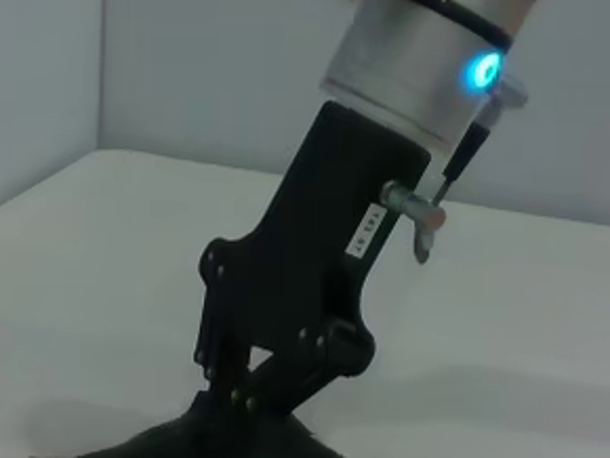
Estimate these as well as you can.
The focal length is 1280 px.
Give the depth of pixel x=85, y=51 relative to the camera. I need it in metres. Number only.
0.937
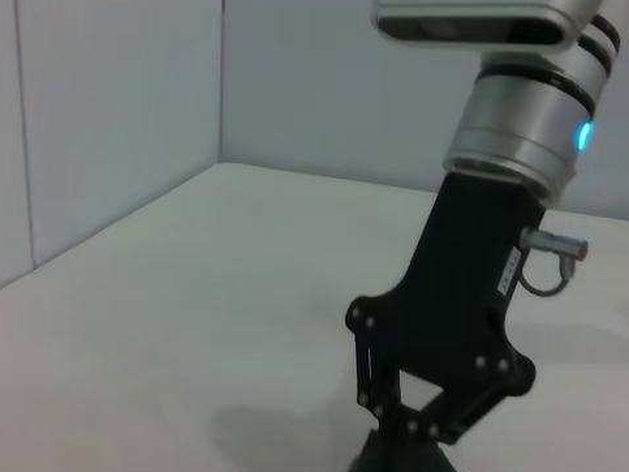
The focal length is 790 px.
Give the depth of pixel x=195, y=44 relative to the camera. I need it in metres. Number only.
0.873
